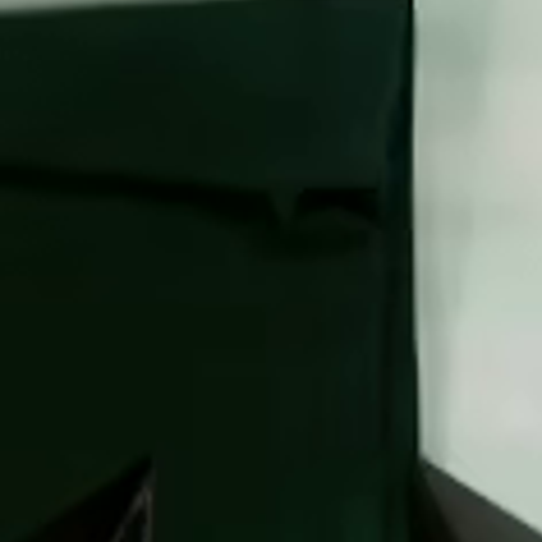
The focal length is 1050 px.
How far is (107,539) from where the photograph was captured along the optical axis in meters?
0.156

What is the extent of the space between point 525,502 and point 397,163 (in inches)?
4.28

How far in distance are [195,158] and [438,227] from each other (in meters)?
0.075

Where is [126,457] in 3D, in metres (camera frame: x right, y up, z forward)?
(-0.044, -0.057, 0.320)

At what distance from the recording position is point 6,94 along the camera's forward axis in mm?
327

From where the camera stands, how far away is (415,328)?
316 mm

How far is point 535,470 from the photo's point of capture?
31.1 centimetres

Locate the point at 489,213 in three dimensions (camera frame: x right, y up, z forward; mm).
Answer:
(64, 17, 308)

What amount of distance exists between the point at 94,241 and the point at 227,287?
45 millimetres

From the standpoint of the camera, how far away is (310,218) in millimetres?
312

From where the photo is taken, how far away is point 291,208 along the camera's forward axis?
1.022 feet

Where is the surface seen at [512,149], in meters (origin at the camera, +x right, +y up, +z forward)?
(0.070, 0.035, 0.305)

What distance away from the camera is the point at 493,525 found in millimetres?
162

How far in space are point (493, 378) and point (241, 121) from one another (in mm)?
107

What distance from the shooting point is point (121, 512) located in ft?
0.547

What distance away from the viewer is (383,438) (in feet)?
1.020

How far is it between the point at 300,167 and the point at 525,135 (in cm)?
6.6

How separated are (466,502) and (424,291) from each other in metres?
0.147
